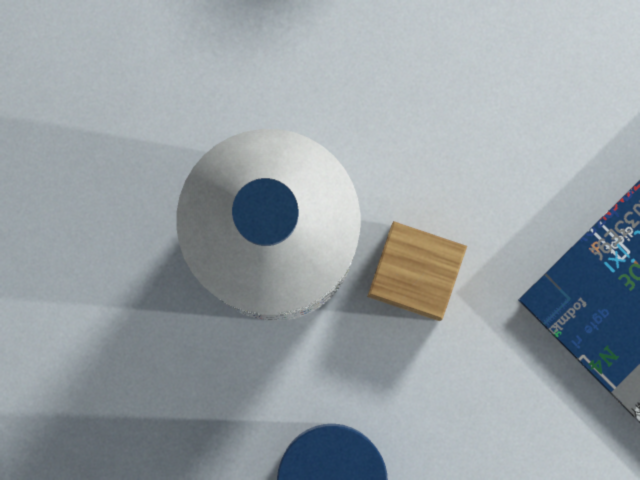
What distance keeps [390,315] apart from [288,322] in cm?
5.7

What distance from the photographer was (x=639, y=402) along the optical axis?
153.1 cm

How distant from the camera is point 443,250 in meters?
1.506

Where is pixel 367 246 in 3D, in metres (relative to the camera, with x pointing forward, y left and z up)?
(1.549, -0.027, -0.004)

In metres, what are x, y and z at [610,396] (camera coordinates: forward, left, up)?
(1.545, -0.163, -0.088)

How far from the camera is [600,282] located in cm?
153.4

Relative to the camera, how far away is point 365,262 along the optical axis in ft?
5.081

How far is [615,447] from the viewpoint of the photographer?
1.544 meters

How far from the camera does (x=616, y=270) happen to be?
5.032 feet

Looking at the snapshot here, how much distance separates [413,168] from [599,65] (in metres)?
0.120

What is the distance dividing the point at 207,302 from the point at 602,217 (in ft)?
0.743

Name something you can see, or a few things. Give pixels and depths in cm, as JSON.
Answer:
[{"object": "bottle", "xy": [269, 223], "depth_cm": 123.8}]

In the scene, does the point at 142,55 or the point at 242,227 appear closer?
the point at 242,227

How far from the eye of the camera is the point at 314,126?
5.093ft

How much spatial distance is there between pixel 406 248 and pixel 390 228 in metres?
0.025

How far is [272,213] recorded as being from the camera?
1238mm

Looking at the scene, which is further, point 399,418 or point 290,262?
point 399,418
